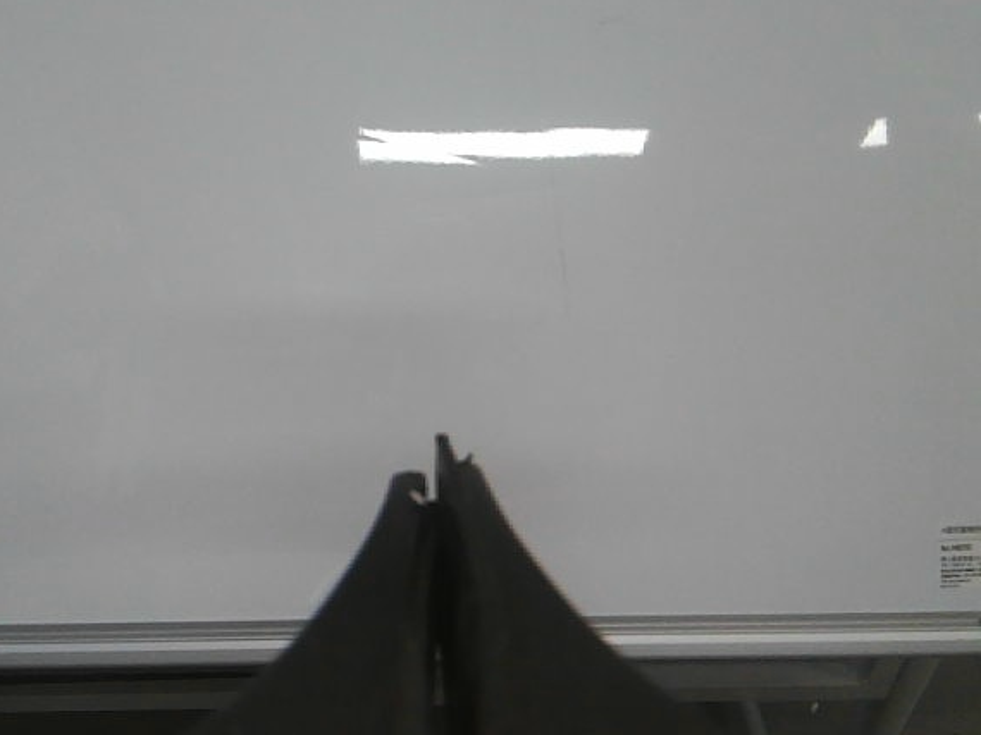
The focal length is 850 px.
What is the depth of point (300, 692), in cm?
6.5
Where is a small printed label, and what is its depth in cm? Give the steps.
Location: (961, 558)
Endpoints: (960, 525), (960, 586)
Apparent size = 586 - 525 = 61 px
Real size ≈ 2.6 cm
Depth = focal length · real size / apparent size = 850 · 2.6 / 61 = 36.2 cm
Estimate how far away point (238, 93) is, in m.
0.34
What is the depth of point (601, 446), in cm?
35.0
